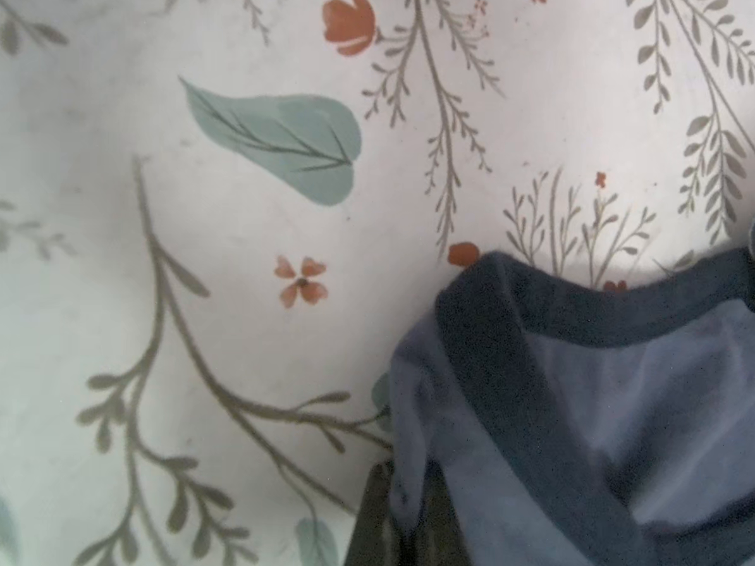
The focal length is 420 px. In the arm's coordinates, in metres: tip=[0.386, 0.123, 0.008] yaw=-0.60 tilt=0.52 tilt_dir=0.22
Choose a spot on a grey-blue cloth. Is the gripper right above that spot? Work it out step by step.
Grey-blue cloth: pixel (699, 460)
Where the gripper would land: (413, 475)
Gap right in the image ≈ 0.093 m
Gap up in the image ≈ -0.016 m, ignoring height (the point only appears above the landing spot because of the viewpoint)
Image right, in the arm's axes = (cos(yaw), sin(yaw)) = (cos(-0.60), sin(-0.60)) = (0.825, -0.565)
Image up, in the arm's axes = (-sin(yaw), cos(yaw)) = (0.565, 0.825)
Move = gap right × image right + gap up × image up = 0.093 × (0.825, -0.565) + (-0.016) × (0.565, 0.825) = (0.068, -0.066) m
Goal = tip + move = (0.386, 0.123) + (0.068, -0.066) = (0.454, 0.057) m
Distance to move = √(0.068² + (-0.066)²) = 0.095 m
Lined up (within 0.02 m)? 0.095 ≥ 0.02, so no
